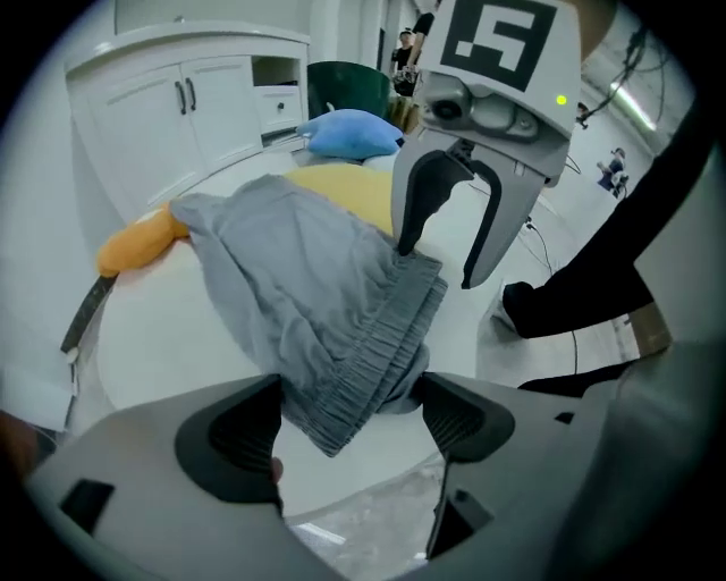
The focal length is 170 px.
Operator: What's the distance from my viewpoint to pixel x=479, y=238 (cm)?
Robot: 10.1 cm
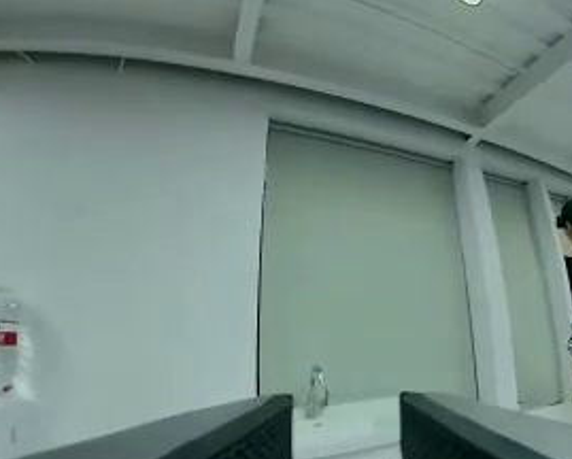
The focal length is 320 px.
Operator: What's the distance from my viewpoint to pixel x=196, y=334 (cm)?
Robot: 145.2 cm
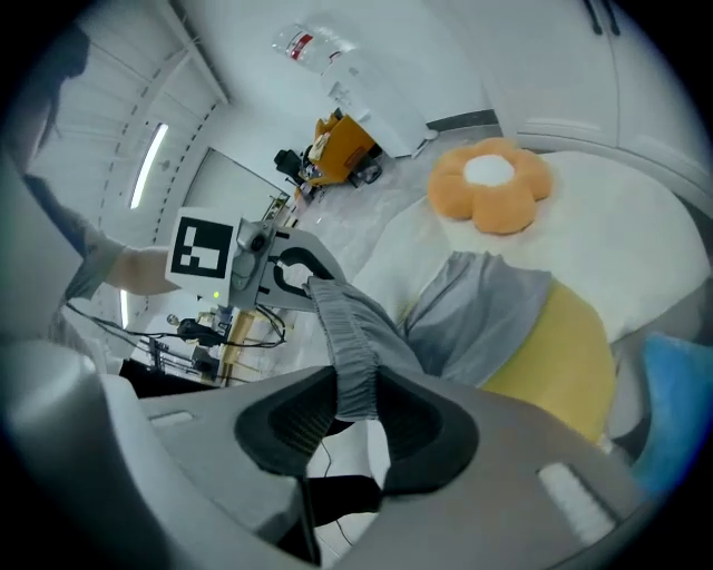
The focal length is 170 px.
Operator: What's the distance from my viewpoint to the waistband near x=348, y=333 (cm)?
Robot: 12.2 cm
